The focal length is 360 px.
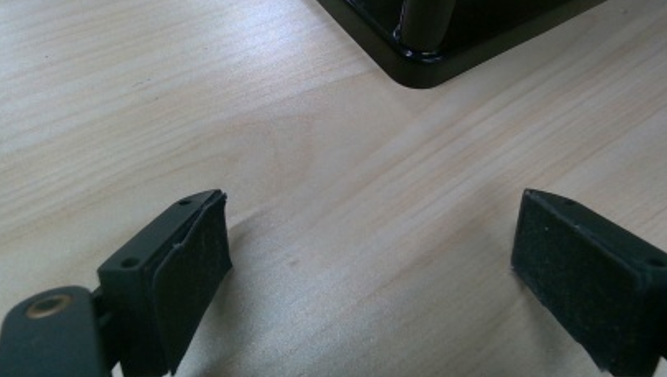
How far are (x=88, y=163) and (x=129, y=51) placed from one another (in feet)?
0.172

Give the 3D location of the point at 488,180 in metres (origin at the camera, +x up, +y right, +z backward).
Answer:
(0.003, 0.050, -0.115)

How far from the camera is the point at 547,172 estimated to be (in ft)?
0.382

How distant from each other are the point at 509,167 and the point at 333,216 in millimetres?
61

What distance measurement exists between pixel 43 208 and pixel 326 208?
0.290 feet

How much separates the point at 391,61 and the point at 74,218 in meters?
0.117

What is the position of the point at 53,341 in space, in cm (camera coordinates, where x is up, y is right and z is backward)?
(-2.2, -4.1, -5.2)

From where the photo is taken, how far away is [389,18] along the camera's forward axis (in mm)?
132

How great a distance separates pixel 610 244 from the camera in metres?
0.062

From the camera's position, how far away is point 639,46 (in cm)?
14.5

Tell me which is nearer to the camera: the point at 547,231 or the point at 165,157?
the point at 547,231

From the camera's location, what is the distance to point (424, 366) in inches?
3.58

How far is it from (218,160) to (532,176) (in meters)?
0.104

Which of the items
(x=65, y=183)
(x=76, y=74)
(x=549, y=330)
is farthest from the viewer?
(x=76, y=74)

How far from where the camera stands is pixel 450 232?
10.7 cm

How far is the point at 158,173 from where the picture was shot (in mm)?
117

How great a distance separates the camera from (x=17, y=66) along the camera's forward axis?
139 mm

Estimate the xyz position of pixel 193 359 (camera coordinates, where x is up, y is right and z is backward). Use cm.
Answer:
(-4.4, -3.6, -9.2)

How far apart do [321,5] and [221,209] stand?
111 mm

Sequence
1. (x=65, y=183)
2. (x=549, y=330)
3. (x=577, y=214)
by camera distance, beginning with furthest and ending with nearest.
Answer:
(x=65, y=183)
(x=549, y=330)
(x=577, y=214)

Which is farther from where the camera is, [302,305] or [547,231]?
[302,305]

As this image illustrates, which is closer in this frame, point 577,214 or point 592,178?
point 577,214

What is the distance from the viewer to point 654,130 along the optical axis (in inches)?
4.88
